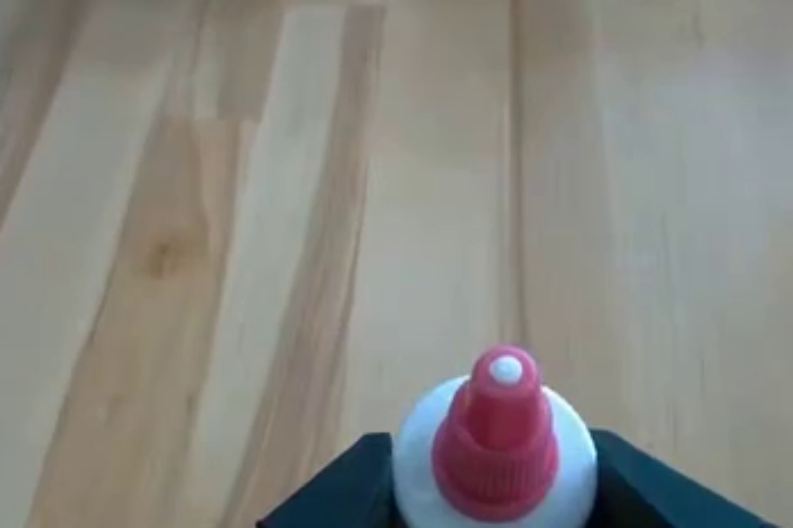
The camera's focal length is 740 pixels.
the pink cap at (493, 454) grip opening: 0.6 inches
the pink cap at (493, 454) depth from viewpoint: 3.4 inches
